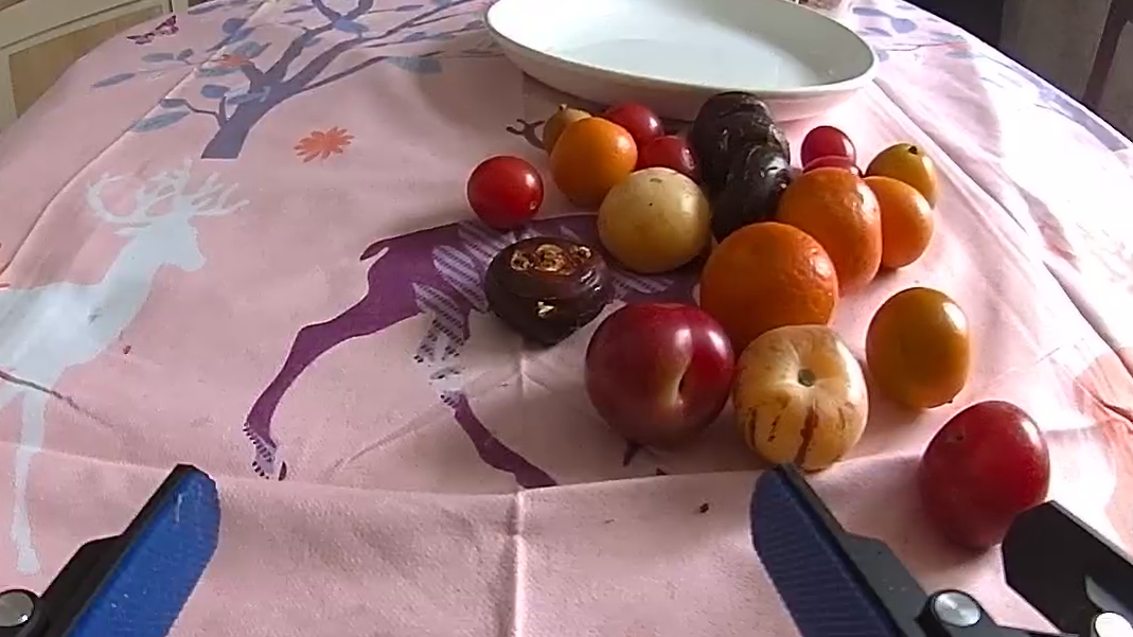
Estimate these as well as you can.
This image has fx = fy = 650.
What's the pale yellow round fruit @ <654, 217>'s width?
about 0.042 m
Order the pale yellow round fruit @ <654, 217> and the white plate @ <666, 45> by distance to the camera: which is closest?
the pale yellow round fruit
